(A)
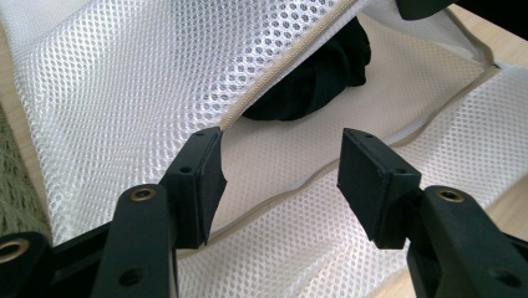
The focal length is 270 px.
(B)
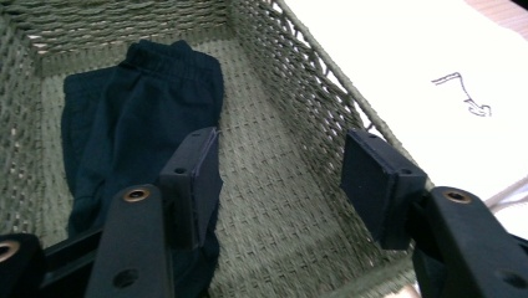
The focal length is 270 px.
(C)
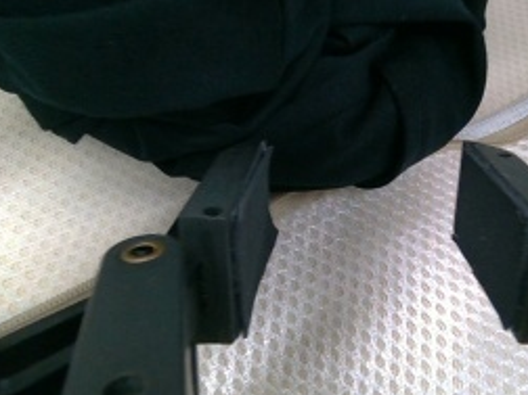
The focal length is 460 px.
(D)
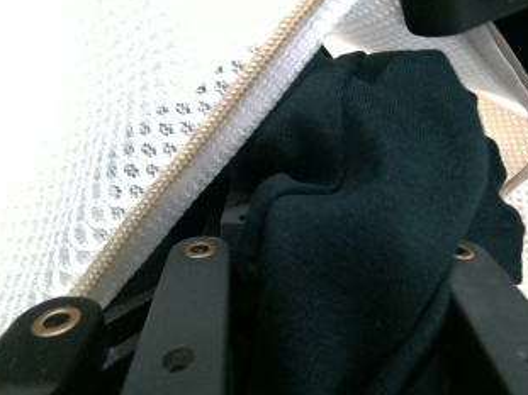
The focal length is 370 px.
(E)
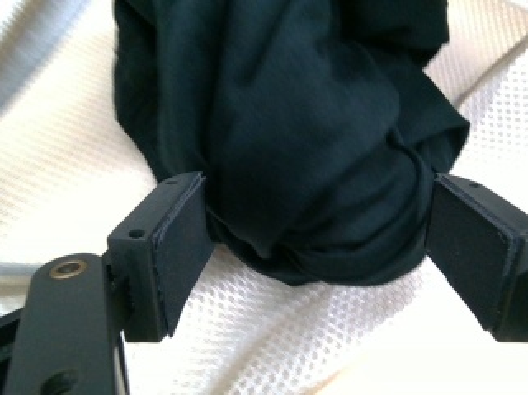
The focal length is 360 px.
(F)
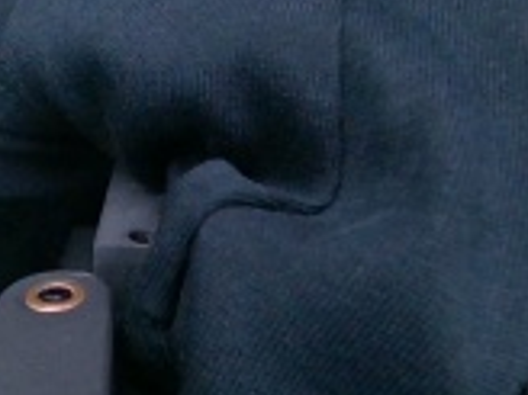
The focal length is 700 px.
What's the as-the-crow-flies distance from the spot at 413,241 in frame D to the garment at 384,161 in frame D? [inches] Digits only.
0.6
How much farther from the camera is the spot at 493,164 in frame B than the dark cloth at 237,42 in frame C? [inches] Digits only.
7.7
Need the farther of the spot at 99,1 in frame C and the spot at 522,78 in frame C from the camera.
spot at 522,78 in frame C
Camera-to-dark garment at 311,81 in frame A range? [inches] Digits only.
8.3
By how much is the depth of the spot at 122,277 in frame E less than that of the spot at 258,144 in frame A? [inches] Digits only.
5.3
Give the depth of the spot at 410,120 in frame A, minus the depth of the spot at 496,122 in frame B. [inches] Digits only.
-3.4
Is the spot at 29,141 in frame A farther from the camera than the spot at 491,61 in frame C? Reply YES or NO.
YES
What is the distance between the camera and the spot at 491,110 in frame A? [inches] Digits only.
8.3
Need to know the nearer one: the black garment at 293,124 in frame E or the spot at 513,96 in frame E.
black garment at 293,124 in frame E
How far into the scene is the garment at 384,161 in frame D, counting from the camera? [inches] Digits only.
2.7
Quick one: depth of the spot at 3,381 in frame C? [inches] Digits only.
2.4
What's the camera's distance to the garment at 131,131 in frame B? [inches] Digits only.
8.5
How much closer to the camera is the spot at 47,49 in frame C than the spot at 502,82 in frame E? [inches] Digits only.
3.5
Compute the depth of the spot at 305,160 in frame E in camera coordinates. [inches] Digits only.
3.3
